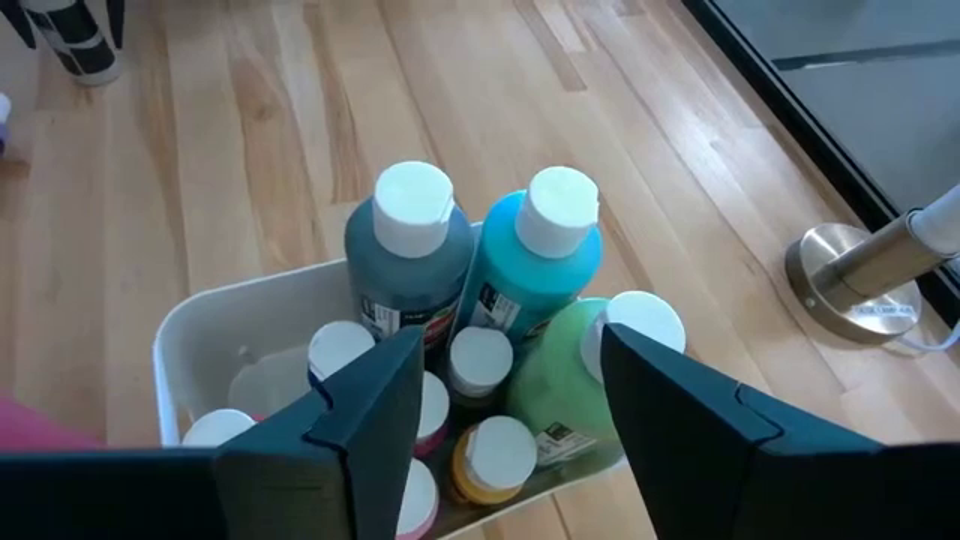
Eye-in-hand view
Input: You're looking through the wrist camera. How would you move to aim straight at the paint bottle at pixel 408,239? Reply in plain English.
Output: The move is 3.4cm left and 0.5cm up.
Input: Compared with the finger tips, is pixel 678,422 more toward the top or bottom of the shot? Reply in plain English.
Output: Pixel 678,422 is nearer the bottom of the shot than the finger tips.
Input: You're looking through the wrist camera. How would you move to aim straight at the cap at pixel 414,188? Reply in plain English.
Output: The move is 3.2cm left and 2.2cm up.
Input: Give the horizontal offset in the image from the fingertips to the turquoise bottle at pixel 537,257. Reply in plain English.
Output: Something like 1.2cm right.
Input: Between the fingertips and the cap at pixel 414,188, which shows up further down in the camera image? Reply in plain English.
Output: In the camera image, the fingertips appear further down.
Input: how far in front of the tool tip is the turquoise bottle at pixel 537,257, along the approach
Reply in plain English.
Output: 8.0cm in the pointing direction.
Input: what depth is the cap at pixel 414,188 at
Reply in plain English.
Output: Roughly 16.6cm.
